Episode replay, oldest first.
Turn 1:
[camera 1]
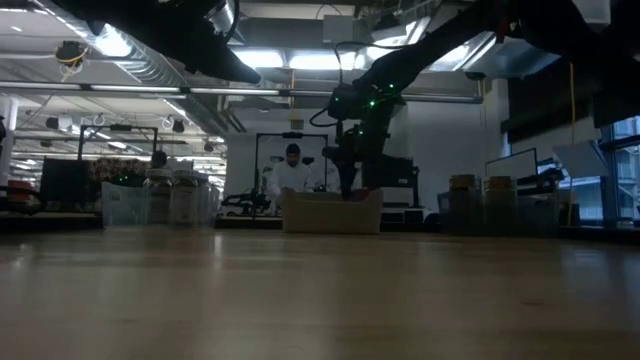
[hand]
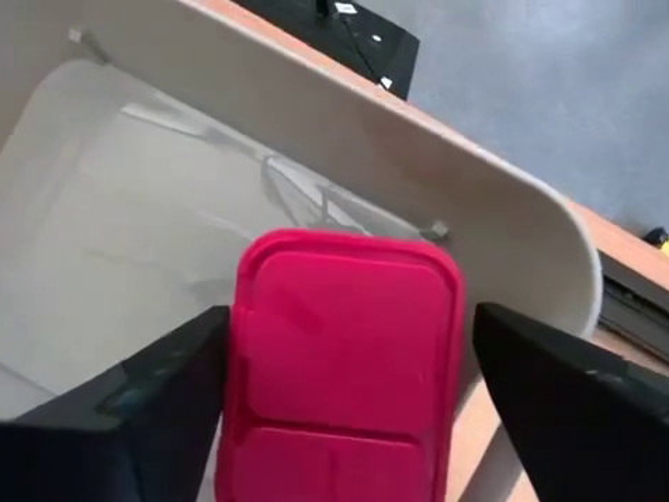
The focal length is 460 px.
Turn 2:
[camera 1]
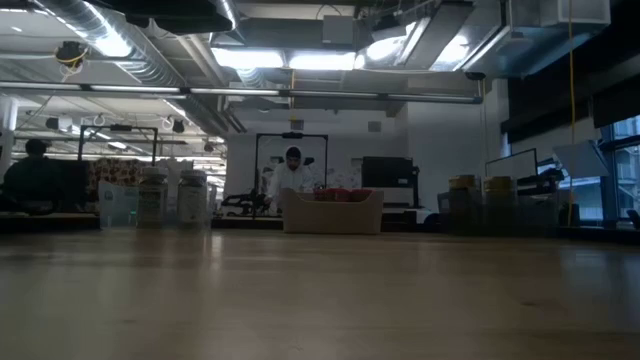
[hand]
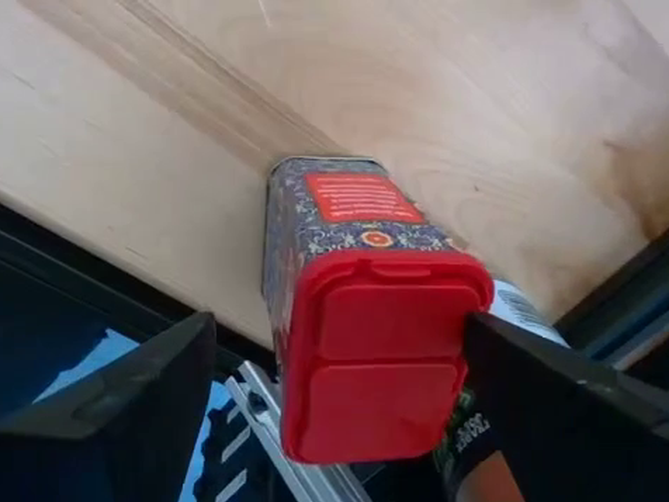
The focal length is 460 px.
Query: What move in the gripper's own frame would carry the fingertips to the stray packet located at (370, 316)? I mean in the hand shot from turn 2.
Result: right 0.4 centimetres, up 0.6 centimetres, back 0.3 centimetres
